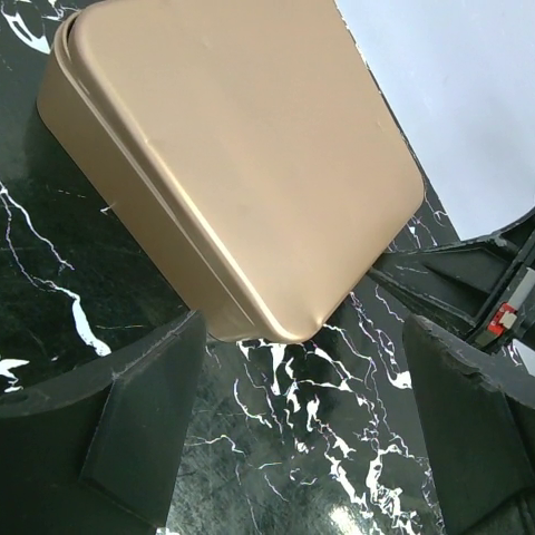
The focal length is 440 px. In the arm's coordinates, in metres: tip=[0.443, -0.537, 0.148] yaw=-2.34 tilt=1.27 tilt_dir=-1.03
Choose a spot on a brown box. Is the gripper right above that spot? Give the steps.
Brown box: pixel (231, 125)
Going straight down, the gripper lands at: (159, 357)
Error right in the image ~ -0.006 m (measured parallel to the ground, though from here the point appears right of the landing spot)
Error up in the image ~ 0.110 m
Image right, in the arm's axes = (cos(yaw), sin(yaw)) = (cos(-2.34), sin(-2.34)) = (-0.696, -0.718)
Image up, in the arm's axes = (-sin(yaw), cos(yaw)) = (0.718, -0.696)
Move = error right * image right + error up * image up = -0.006 * (-0.696, -0.718) + 0.110 * (0.718, -0.696) = (0.083, -0.072) m
Goal = tip + move = (0.443, -0.537) + (0.083, -0.072) = (0.526, -0.609) m
Distance to move = sqrt(0.083**2 + (-0.072)**2) = 0.110 m
Lined up (within 0.02 m)? 0.110 >= 0.02, so no
